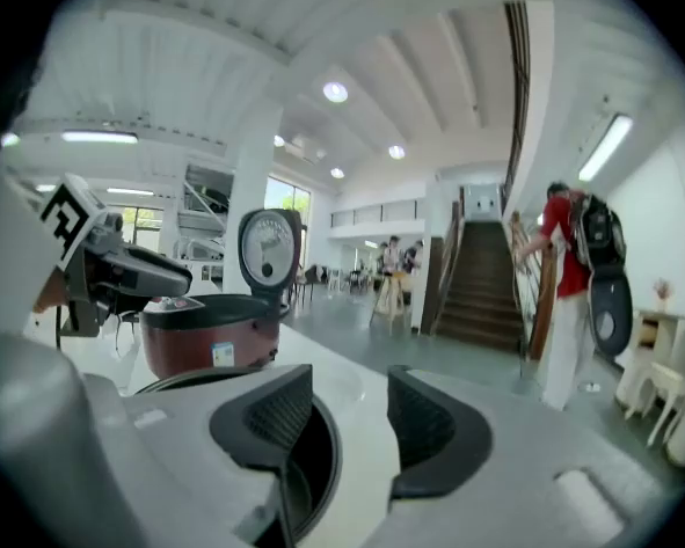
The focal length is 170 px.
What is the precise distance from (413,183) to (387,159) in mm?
1565

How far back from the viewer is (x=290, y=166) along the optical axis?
6396 mm

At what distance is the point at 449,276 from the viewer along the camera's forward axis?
9.637ft

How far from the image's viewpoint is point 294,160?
20.915ft

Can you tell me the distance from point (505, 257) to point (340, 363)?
4.193 metres

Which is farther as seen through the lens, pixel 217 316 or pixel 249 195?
pixel 249 195

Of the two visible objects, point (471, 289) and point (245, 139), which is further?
point (471, 289)

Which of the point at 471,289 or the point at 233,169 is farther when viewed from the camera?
the point at 471,289

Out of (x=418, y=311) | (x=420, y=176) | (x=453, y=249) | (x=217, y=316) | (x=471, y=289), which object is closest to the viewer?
(x=217, y=316)

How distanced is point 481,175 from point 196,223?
24.844ft

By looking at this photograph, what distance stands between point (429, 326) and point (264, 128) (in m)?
2.940

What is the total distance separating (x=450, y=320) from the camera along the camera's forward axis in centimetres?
221.4

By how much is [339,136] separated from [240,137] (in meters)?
4.818

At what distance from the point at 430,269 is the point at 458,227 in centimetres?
249.2

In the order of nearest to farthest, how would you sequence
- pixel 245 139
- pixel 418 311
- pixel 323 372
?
pixel 323 372
pixel 245 139
pixel 418 311

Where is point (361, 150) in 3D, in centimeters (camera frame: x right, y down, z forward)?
(70.2, -496.2, 612.0)

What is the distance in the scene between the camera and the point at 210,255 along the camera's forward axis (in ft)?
5.190

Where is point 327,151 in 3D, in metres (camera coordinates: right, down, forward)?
(-0.632, -4.898, 6.147)

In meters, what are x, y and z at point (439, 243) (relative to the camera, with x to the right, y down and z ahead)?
(1.273, -0.402, 2.084)

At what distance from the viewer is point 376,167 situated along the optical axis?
262.90 inches

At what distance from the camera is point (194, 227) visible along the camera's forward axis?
1.791 meters

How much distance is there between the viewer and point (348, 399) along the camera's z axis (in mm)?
369

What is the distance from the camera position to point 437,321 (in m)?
2.248
